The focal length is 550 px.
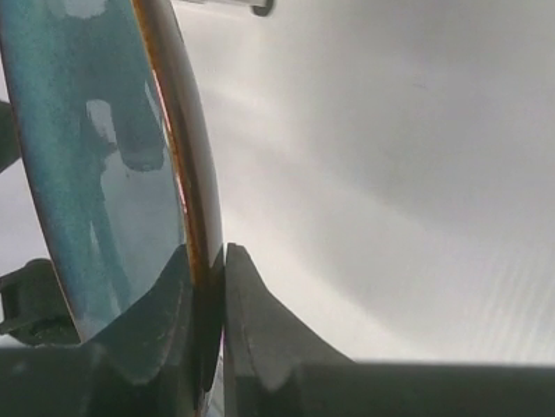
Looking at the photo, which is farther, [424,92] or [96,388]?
[424,92]

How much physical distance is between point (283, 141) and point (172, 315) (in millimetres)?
327

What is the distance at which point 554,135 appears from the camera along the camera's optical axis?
0.828ft

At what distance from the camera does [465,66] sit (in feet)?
0.939

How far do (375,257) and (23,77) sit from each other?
222 mm

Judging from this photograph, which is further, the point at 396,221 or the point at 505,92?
the point at 396,221

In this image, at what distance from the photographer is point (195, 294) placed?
11.1 cm

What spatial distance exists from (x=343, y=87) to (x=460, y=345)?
170mm

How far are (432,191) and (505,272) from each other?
2.21 inches

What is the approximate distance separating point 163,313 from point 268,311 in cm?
1.8

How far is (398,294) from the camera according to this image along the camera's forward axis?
32.7 cm

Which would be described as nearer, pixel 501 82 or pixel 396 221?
pixel 501 82

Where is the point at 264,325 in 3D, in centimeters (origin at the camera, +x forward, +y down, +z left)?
(8.9, 1.9, 0.2)

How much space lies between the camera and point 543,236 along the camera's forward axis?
0.258 m

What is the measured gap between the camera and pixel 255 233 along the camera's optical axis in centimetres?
44.5

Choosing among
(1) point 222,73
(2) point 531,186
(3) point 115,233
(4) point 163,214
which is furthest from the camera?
(1) point 222,73

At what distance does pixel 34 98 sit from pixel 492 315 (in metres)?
0.239

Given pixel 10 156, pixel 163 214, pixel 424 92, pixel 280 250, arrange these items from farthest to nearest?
pixel 280 250 → pixel 10 156 → pixel 424 92 → pixel 163 214

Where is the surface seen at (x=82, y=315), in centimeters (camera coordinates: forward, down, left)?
(24.1, 4.9, 8.9)

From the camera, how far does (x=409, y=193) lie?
318 millimetres

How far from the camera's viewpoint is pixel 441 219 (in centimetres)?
30.1

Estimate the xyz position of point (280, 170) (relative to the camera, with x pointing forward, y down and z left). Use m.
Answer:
(0.415, -0.029, -0.002)

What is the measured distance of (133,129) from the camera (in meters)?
0.190
